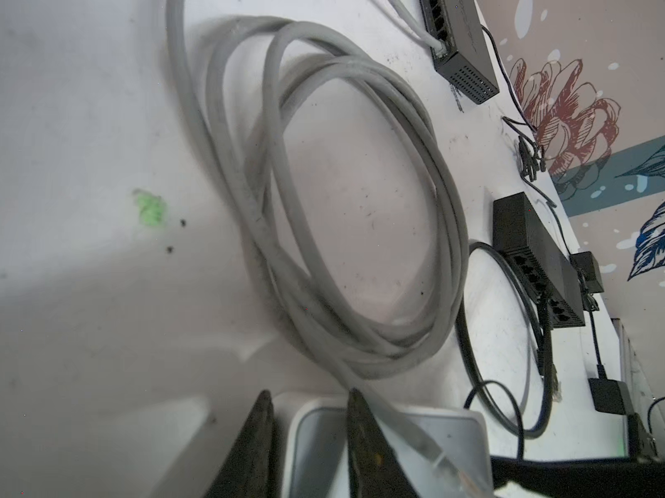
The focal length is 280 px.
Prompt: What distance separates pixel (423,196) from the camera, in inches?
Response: 8.6 inches

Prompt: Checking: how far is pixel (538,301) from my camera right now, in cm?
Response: 29.7 centimeters

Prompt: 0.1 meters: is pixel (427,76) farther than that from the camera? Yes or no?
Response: yes

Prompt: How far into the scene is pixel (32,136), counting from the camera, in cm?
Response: 7.5 centimeters

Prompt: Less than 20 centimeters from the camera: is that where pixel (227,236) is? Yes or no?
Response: yes

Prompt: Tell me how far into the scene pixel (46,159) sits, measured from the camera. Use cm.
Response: 7.6 centimeters

